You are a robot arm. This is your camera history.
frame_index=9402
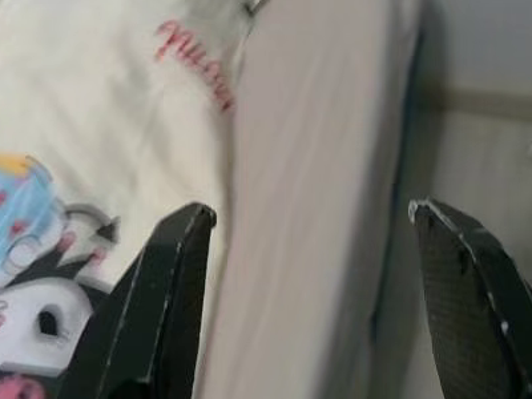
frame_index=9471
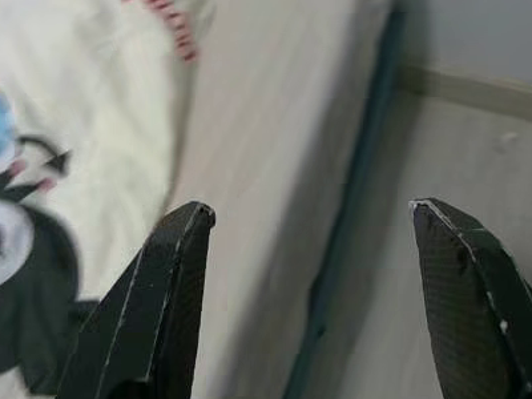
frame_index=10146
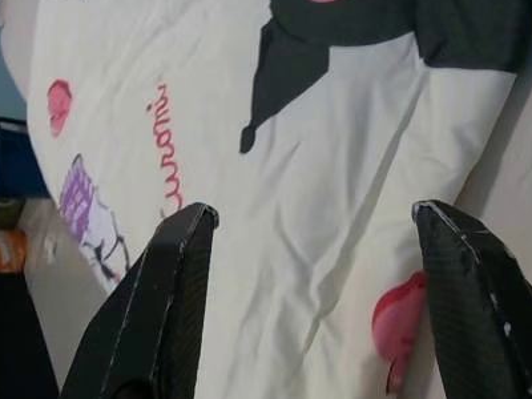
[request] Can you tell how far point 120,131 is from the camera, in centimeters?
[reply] 50.8
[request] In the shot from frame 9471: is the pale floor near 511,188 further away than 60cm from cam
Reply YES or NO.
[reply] YES
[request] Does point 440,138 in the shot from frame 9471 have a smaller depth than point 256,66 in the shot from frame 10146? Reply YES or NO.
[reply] NO
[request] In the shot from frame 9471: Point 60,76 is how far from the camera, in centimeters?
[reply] 43.2
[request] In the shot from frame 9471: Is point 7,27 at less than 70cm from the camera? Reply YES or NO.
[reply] YES
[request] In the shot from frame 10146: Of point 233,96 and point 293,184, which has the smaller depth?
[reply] point 293,184
